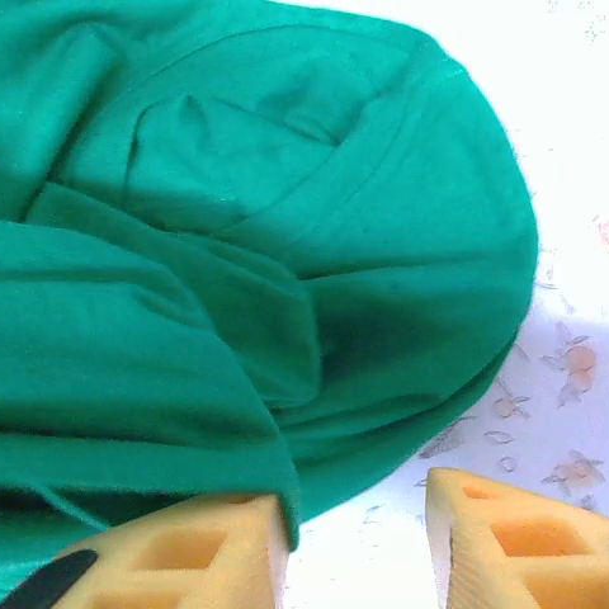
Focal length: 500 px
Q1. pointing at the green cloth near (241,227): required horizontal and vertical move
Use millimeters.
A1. 41 mm to the left / 20 mm up

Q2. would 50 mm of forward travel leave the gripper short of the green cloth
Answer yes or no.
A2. yes

